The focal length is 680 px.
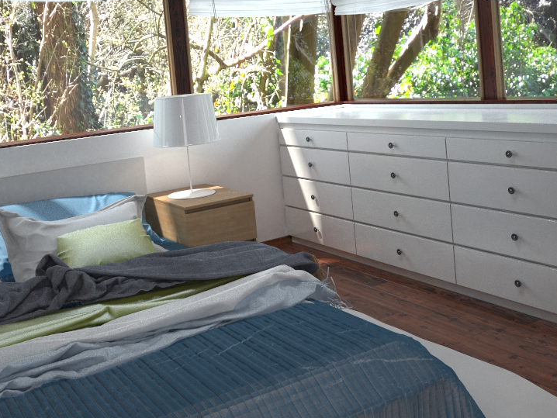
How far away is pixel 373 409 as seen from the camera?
2092mm

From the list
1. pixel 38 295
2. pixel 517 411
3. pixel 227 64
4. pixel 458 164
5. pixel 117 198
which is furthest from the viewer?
pixel 227 64

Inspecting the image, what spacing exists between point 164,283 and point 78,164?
149cm

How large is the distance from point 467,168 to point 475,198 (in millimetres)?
147

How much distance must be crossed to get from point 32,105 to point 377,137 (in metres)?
2.00

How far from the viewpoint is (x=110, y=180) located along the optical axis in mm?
4012

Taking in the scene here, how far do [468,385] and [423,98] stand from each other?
7.54ft

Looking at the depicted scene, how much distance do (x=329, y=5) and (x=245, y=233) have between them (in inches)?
78.3

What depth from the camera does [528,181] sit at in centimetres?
300

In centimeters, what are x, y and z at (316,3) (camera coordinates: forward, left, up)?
(482, -29, 150)

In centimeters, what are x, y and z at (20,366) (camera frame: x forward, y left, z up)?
(214, 79, -47)

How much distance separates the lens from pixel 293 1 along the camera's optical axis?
4.68 meters

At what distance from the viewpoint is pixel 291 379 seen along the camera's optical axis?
2102 millimetres

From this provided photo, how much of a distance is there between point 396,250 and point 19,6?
255 cm

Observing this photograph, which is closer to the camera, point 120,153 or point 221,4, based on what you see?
point 120,153

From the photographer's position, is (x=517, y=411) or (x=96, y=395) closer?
(x=96, y=395)

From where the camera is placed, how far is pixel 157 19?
166 inches

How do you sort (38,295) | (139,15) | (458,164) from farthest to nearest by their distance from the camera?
1. (139,15)
2. (458,164)
3. (38,295)

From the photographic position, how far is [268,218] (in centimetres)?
469

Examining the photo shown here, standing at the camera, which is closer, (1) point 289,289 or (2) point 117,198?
(1) point 289,289

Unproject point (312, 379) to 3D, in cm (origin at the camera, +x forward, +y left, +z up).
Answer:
(211, -10, -50)

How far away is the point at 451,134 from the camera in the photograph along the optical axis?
335cm

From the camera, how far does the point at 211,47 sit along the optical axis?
14.6 ft
